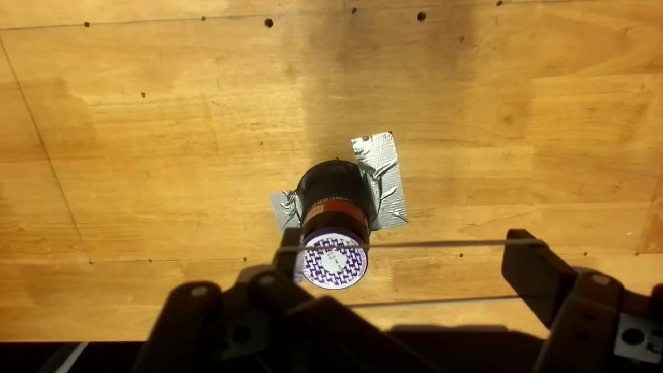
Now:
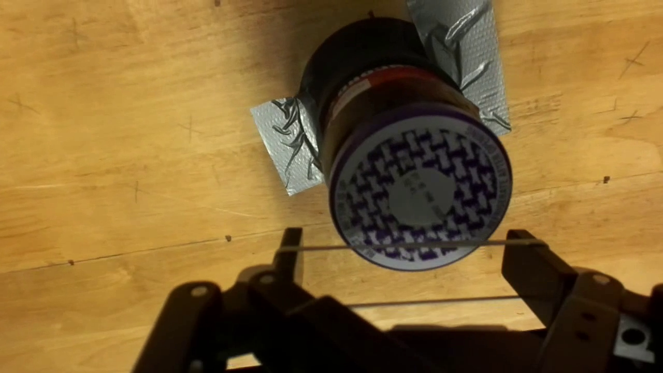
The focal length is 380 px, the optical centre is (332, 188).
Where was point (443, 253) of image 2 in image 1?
[341, 283]
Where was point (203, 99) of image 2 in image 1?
[245, 185]
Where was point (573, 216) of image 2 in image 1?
[444, 273]
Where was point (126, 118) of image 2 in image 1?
[202, 189]
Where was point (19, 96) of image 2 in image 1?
[149, 171]
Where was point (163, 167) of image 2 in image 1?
[216, 215]
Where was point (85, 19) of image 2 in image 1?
[194, 141]
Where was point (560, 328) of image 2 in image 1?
on the gripper
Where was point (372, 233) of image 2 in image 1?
[313, 272]
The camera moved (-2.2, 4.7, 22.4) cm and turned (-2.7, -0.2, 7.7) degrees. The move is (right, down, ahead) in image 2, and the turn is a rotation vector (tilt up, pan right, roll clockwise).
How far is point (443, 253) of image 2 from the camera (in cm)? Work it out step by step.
In image 1: (341, 283)
Lens distortion: small
Without the rotation = (341, 283) rotated by (2.7, 0.2, -7.7) degrees = (354, 262)
Parallax in x = 354 - 443 = -89 px
Pixels from centre = 354 - 332 = 22 px
Depth = (focal length * move right - pixels from centre * move ahead) / parallax = (380 * (-2.2) - 22 * 22.4) / (-89) = (-836 - 492.8) / (-89) = -1328.8 / (-89) = 14.9 cm
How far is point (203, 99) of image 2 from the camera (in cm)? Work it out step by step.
In image 1: (245, 185)
Lens distortion: small
Without the rotation = (245, 185) rotated by (2.7, 0.2, -7.7) degrees = (246, 179)
Parallax in y = 179 - 99 = 80 px
Pixels from centre = 179 - 188 = -9 px
Depth = (focal length * move down - pixels from centre * move ahead) / parallax = (380 * 4.7 - (-9) * 22.4) / 80 = (1786 - (-201.6)) / 80 = 1987.6 / 80 = 24.8 cm
